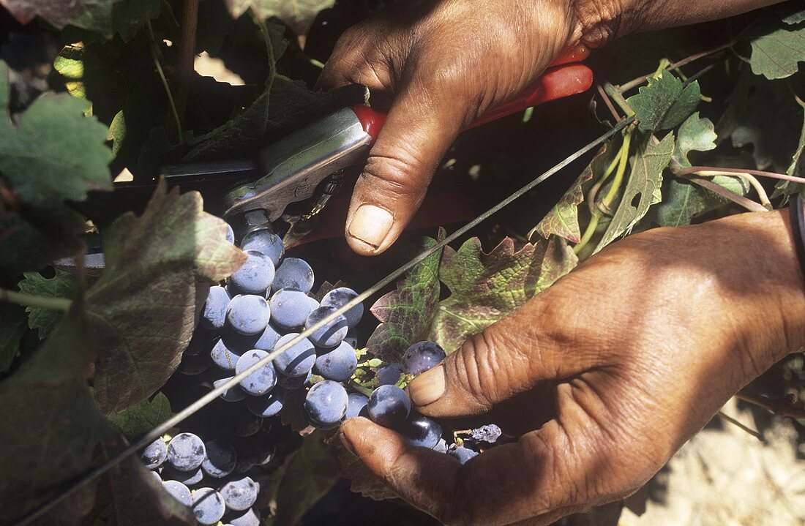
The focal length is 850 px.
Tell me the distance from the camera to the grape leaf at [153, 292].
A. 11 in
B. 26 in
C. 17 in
A. 11 in

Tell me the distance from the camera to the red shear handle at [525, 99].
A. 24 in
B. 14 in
B. 14 in

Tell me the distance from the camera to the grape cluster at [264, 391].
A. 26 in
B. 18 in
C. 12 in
C. 12 in

